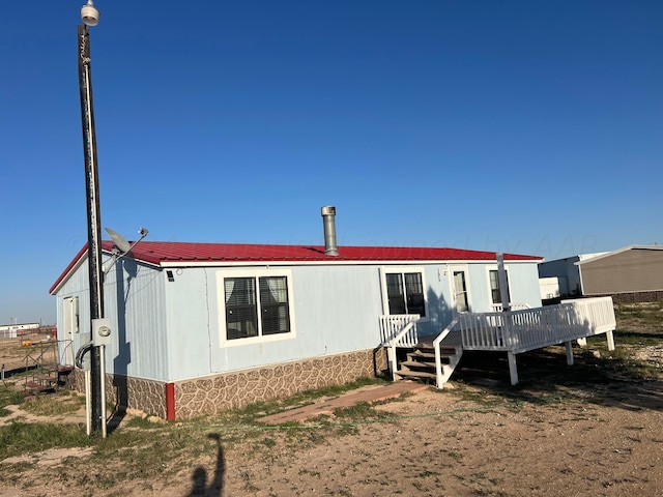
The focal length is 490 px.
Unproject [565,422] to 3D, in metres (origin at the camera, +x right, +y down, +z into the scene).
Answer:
(3.47, 2.59, 7.25)

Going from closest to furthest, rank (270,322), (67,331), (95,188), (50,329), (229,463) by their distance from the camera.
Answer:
1. (229,463)
2. (95,188)
3. (270,322)
4. (67,331)
5. (50,329)

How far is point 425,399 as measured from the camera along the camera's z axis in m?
9.47

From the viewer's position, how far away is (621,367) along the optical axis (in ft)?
37.0

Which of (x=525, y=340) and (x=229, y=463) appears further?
(x=525, y=340)

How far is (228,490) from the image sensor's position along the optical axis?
5.43 metres

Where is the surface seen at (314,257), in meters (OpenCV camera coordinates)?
(-0.39, 0.20, 11.24)

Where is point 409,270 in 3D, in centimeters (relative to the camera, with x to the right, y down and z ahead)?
(209, 59, 1303)

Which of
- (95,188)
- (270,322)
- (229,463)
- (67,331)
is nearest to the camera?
(229,463)

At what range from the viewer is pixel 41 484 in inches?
239

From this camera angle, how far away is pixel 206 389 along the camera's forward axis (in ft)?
30.1

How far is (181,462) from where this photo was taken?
6457mm

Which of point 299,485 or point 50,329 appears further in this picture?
point 50,329

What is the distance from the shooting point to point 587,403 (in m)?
8.33

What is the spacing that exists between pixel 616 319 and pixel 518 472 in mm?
19330

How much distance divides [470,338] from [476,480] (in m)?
6.29

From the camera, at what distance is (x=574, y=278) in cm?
4034

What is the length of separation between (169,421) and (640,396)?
829 centimetres

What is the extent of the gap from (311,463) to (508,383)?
19.2 feet

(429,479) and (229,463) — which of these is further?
(229,463)

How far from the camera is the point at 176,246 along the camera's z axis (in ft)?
38.1

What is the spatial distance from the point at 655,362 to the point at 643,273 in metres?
25.1

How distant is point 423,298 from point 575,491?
8409mm
